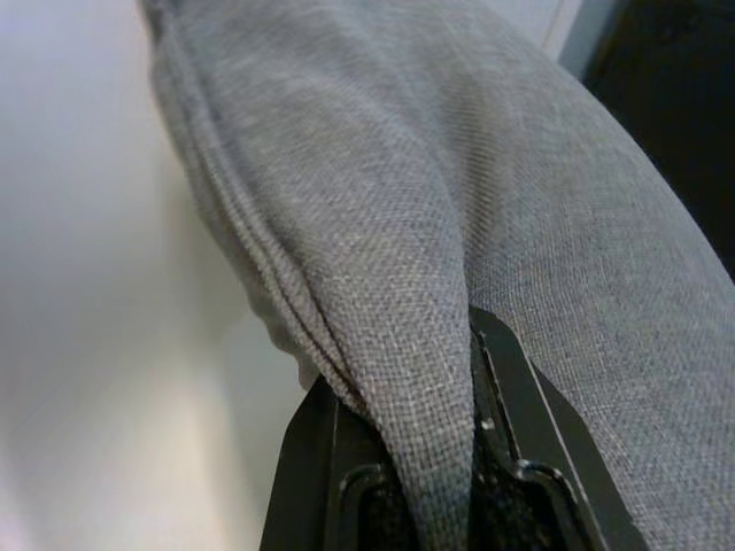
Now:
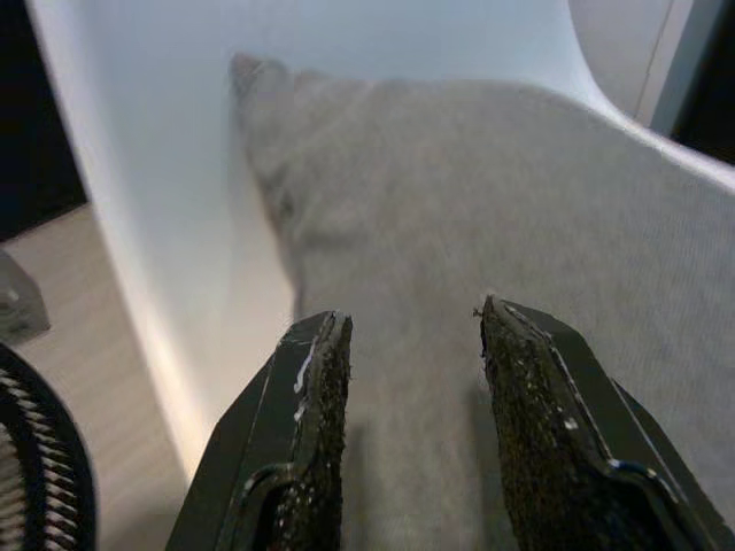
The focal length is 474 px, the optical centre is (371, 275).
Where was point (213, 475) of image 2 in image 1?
on the gripper
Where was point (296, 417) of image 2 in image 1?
on the gripper
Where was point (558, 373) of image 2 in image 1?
on the gripper
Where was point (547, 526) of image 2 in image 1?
on the gripper
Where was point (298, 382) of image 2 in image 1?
on the gripper
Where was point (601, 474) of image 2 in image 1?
on the gripper
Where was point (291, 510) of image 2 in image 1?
on the gripper
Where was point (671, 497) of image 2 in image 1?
on the gripper
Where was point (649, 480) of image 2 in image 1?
on the gripper
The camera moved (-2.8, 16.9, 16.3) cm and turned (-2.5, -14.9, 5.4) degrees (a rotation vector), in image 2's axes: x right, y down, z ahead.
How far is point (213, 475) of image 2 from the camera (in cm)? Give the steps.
Match in image 1: it moves with the camera, so can't triangulate
Depth by eye ≈ 6.3 cm
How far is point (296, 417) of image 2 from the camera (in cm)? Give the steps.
Match in image 1: it moves with the camera, so can't triangulate
Depth by eye ≈ 7.0 cm
